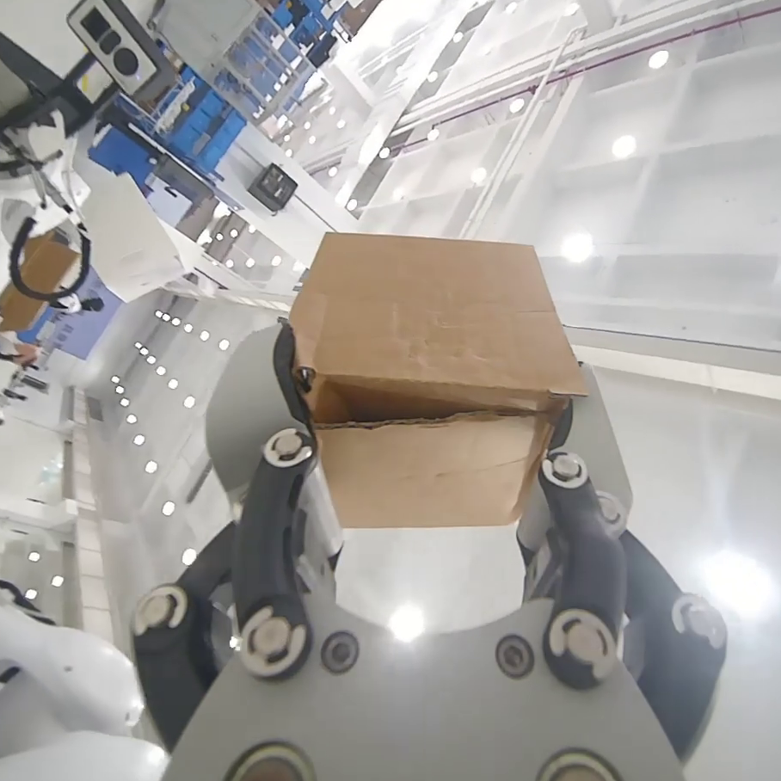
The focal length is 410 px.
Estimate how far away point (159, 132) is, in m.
6.001
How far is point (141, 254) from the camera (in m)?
1.051
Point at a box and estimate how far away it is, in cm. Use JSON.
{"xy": [437, 353], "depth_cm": 10.9}
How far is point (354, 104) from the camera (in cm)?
765.0
